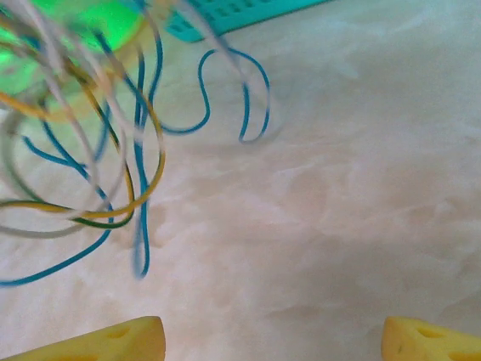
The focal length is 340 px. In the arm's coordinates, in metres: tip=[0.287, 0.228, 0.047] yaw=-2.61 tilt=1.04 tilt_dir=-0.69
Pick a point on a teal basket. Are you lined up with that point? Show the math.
Teal basket: at (225, 14)
Going straight down, the gripper lands at: (323, 345)
Error right in the image ≈ -0.042 m
Error up in the image ≈ 0.200 m
Image right, in the arm's axes = (cos(yaw), sin(yaw)) = (cos(-2.61), sin(-2.61)) = (-0.862, -0.507)
Image up, in the arm's axes = (-sin(yaw), cos(yaw)) = (0.507, -0.862)
Move = error right * image right + error up * image up = -0.042 * (-0.862, -0.507) + 0.200 * (0.507, -0.862) = (0.138, -0.151) m
Target = tip + move = (0.287, 0.228) + (0.138, -0.151) = (0.425, 0.077) m
Length of the move = sqrt(0.138^2 + (-0.151)^2) = 0.205 m
Lined up (within 0.02 m)? 0.205 >= 0.02, so no
